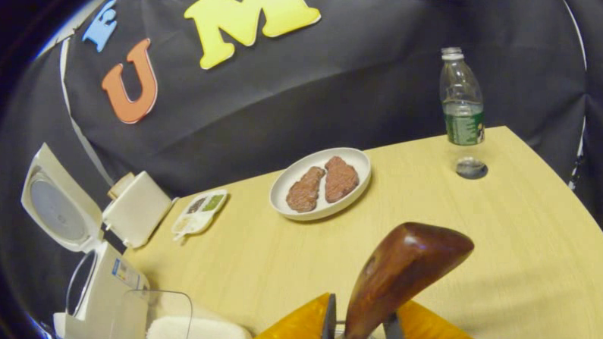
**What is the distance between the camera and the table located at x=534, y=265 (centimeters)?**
The camera is 14.4 cm from the table located at x=534, y=265.

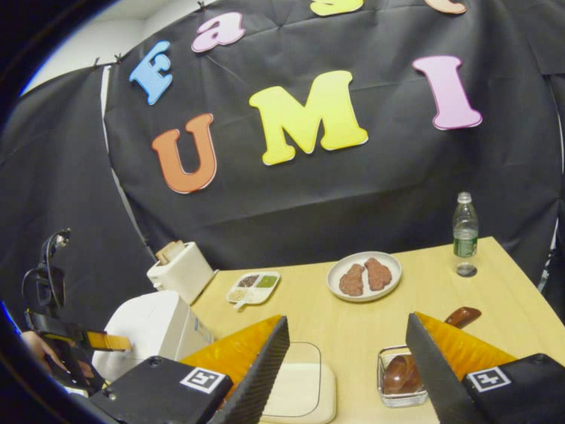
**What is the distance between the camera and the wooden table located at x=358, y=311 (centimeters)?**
The camera is 48.4 cm from the wooden table located at x=358, y=311.

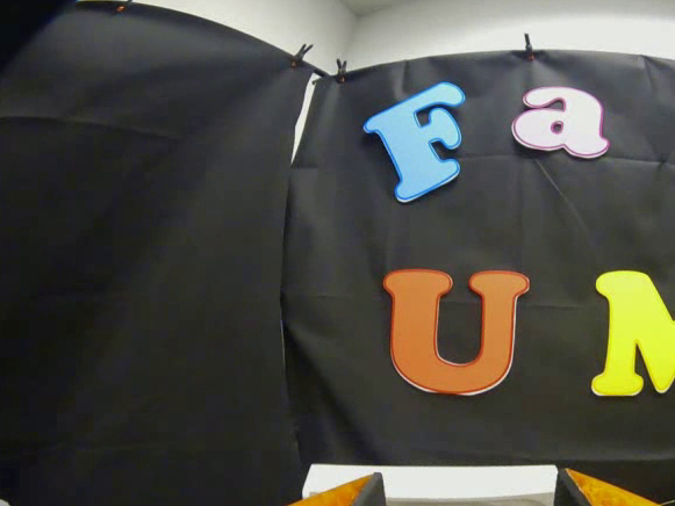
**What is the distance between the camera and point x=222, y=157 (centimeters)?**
The camera is 81.1 cm from point x=222, y=157.

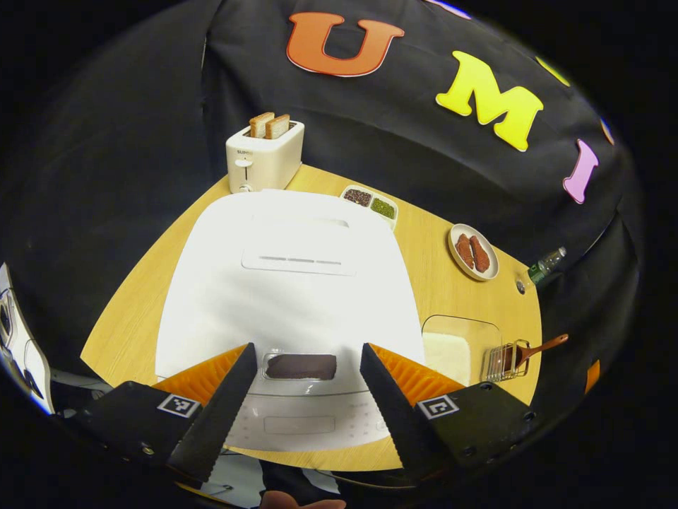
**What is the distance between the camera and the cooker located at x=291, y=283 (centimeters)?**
The camera is 19.5 cm from the cooker located at x=291, y=283.

